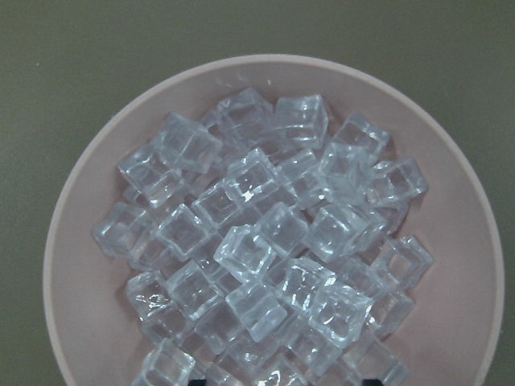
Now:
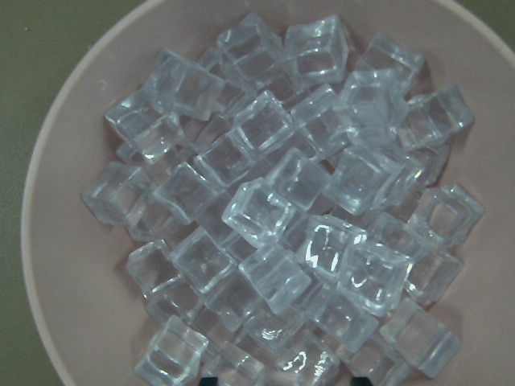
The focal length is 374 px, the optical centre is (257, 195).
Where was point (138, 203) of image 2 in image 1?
[140, 239]
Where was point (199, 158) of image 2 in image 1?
[196, 203]
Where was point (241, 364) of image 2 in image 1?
[222, 382]
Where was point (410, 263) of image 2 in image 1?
[370, 304]
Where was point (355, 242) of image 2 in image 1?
[325, 284]
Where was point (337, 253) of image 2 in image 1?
[310, 293]
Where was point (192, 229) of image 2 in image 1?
[186, 262]
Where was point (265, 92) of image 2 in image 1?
[256, 149]
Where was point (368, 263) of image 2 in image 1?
[335, 303]
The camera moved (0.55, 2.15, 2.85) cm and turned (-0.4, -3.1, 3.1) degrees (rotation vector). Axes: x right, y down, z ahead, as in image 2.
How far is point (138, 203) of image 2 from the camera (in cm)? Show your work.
Match in image 1: (140, 239)
Lens distortion: small
Corrected for the turn = (140, 239) rotated by (0.4, 3.1, -3.1) degrees = (164, 241)
Parallax in y = 241 - 203 = 38 px
Pixels from centre = 241 - 195 = 46 px
Depth = (focal length * move down - pixels from centre * move ahead) / parallax = (374 * 2.15 - 46 * 2.85) / 38 = (804.1 - 131.1) / 38 = 673 / 38 = 17.7 cm
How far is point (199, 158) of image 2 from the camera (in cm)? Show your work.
Match in image 1: (196, 203)
Lens distortion: small
Corrected for the turn = (196, 203) rotated by (0.4, 3.1, -3.1) degrees = (217, 203)
Parallax in y = 203 - 158 = 45 px
Pixels from centre = 203 - 195 = 8 px
Depth = (focal length * move down - pixels from centre * move ahead) / parallax = (374 * 2.15 - 8 * 2.85) / 45 = (804.1 - 22.8) / 45 = 781.3 / 45 = 17.4 cm
